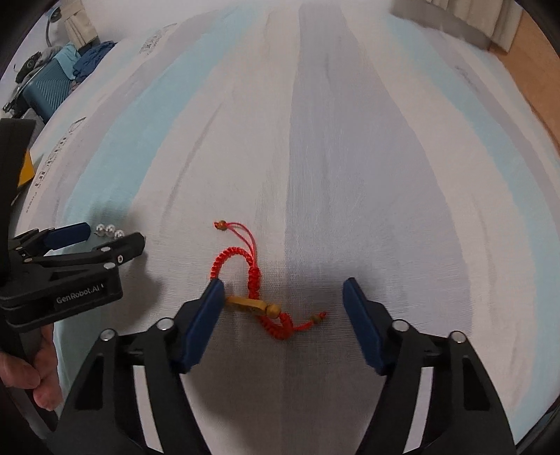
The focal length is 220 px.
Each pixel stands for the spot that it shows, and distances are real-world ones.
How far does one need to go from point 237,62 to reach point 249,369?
0.42m

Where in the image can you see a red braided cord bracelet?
[254, 270]

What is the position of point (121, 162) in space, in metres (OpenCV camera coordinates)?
(-0.196, -0.078, 0.192)

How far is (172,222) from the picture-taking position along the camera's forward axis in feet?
0.51

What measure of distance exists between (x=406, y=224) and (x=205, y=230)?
6.05 inches

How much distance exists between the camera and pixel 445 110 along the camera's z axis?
0.750 feet

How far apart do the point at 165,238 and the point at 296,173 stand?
0.12m

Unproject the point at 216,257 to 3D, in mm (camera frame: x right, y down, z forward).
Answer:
(-47, 20, 141)

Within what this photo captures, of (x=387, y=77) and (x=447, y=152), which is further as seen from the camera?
(x=387, y=77)

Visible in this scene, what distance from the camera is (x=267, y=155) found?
0.18 meters

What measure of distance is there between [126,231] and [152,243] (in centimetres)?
3.7

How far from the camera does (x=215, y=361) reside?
4.47 inches

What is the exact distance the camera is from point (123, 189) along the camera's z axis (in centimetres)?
17.3

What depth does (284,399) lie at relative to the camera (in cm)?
10.4

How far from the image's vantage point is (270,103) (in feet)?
0.72

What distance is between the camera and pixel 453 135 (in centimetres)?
20.2

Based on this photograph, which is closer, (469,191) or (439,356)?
(439,356)

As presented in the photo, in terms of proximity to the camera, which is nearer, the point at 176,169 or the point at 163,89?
the point at 176,169
